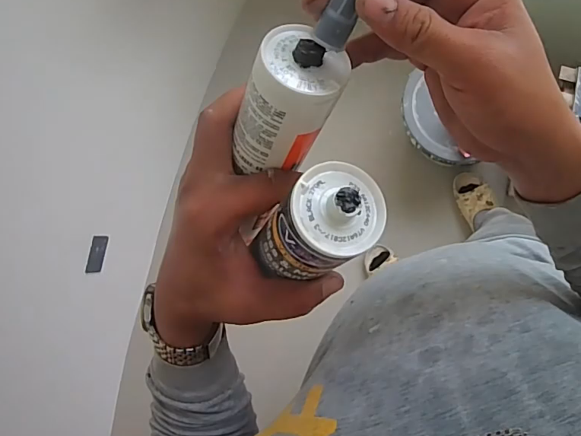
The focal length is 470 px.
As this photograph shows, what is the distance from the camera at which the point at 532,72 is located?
0.186 metres

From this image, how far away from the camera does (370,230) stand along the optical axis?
0.741 feet

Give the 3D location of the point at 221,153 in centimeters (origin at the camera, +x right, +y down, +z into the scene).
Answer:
(-4.2, -3.9, 28.2)

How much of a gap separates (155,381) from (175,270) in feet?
0.435

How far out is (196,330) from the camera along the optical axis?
0.322m

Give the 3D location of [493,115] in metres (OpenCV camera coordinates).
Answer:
(0.091, -0.044, 0.193)

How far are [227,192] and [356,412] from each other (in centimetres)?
15.1

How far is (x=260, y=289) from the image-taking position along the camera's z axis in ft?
0.895

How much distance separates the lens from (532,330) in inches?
9.98

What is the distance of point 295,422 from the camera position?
11.07 inches

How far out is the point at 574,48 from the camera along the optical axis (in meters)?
1.152

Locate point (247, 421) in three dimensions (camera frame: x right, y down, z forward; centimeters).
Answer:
(-4.4, 18.9, 40.4)

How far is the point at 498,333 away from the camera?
0.268 m

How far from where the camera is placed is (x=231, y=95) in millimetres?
276
